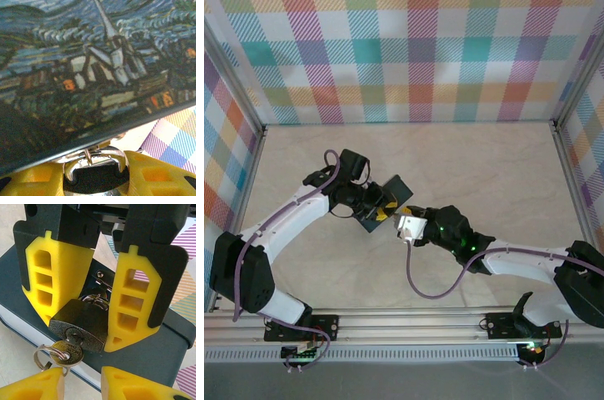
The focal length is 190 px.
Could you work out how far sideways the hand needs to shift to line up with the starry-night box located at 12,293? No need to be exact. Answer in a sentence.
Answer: My estimate is 5 cm to the left.
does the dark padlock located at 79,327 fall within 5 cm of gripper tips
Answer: yes
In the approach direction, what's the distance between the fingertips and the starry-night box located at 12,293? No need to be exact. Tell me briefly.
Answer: Looks like 6 cm.
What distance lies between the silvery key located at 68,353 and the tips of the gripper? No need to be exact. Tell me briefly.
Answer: About 2 cm straight-line.
